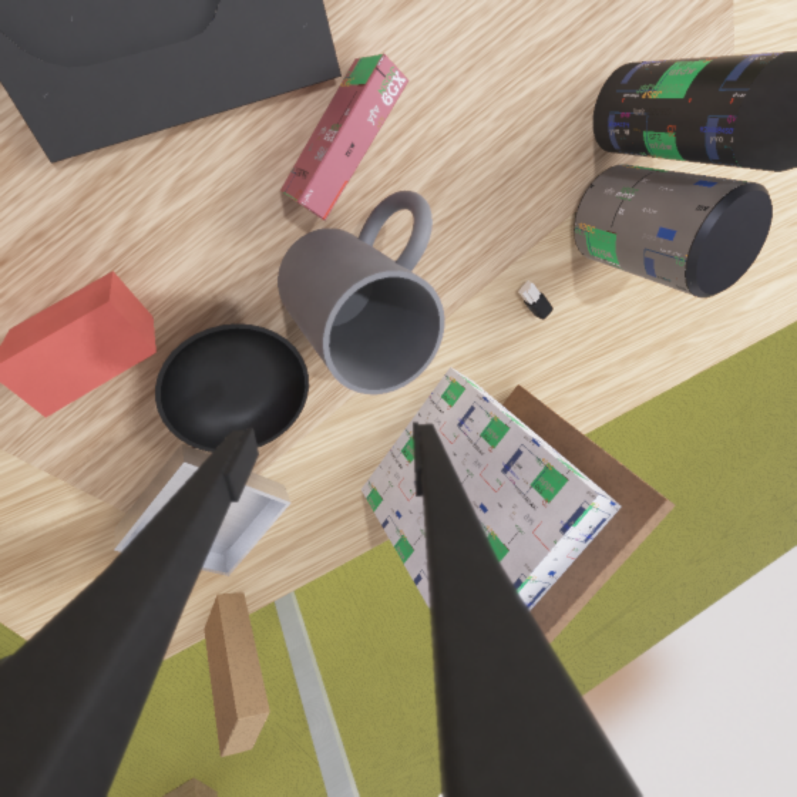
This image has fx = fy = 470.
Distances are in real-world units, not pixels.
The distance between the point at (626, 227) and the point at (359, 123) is 0.206 m.
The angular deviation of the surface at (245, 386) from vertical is 90°.
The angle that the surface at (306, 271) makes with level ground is 90°.
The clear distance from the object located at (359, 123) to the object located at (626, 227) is 0.184 m.
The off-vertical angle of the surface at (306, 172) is 1°.
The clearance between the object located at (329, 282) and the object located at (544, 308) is 0.127 m.
